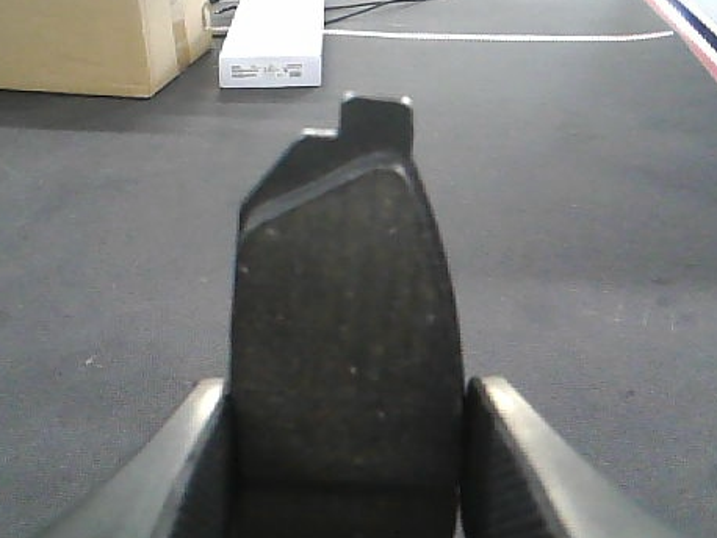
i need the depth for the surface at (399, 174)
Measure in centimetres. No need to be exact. 12 cm.
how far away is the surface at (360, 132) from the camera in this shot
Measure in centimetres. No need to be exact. 12 cm.
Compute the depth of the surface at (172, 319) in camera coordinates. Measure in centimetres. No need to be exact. 59 cm.
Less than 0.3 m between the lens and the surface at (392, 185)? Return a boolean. True
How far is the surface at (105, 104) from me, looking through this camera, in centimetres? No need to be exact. 99 cm.
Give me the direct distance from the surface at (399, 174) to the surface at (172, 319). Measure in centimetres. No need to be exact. 50 cm.
